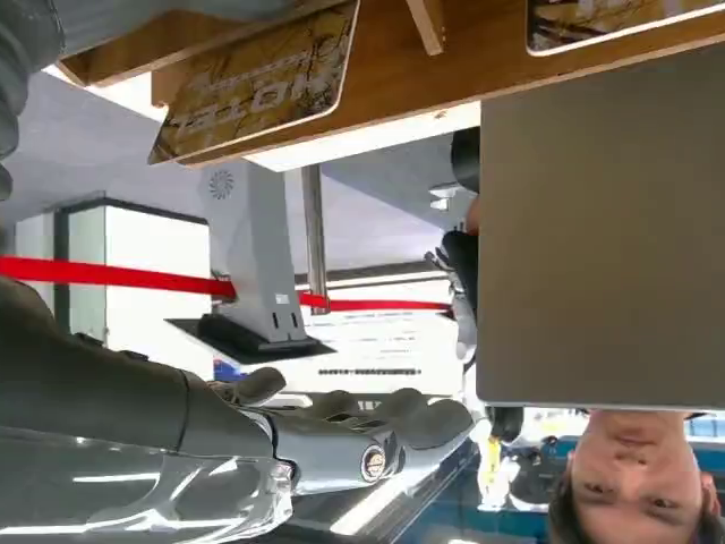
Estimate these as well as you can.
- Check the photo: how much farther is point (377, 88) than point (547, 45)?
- 5.7 cm
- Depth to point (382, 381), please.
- 690.9 cm
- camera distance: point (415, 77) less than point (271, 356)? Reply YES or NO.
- YES
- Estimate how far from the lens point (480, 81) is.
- 13.2 cm
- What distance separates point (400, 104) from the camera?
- 14.3 cm
